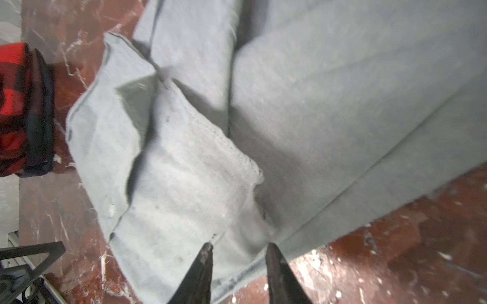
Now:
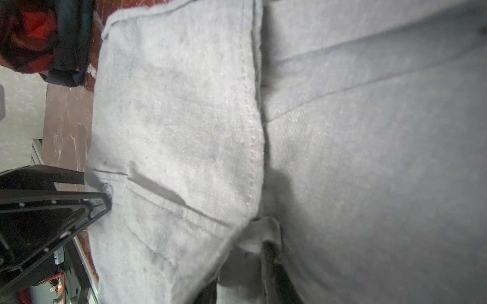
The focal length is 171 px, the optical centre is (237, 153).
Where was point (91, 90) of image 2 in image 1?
[60, 173]
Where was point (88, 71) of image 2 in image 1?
[54, 159]
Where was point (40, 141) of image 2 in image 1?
[16, 233]
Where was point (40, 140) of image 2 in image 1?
[16, 232]
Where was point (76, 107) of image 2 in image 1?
[48, 189]
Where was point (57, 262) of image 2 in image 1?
out of view
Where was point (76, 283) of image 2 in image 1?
out of view
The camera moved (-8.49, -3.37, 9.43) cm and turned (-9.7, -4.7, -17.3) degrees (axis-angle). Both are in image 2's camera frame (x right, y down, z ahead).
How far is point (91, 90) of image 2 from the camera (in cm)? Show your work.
Same point in image 1: (60, 173)
Lens distortion: small
Without the rotation = (60, 173) rotated by (9.7, 4.7, 17.3) degrees = (90, 95)
Shift in y = 95 - 90 = 5 px, too small to triangulate
Estimated depth ~ 23.2 cm
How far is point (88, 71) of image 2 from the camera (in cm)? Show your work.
Same point in image 1: (54, 159)
Lens distortion: small
Without the rotation = (54, 159) rotated by (9.7, 4.7, 17.3) degrees = (86, 80)
Shift in y = 80 - 71 = 9 px, too small to triangulate
Estimated depth ~ 23.6 cm
